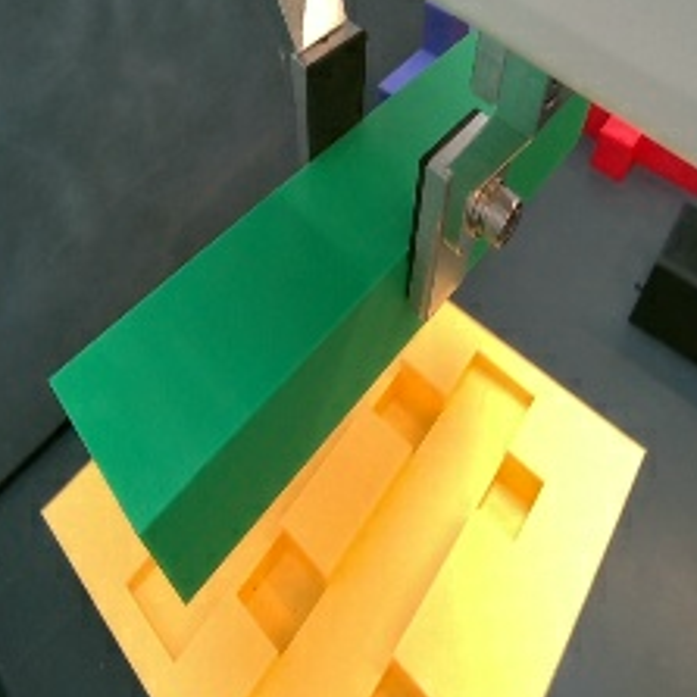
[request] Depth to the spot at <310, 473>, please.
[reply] approximately 274 mm
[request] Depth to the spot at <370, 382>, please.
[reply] approximately 140 mm
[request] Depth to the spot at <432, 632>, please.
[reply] approximately 227 mm
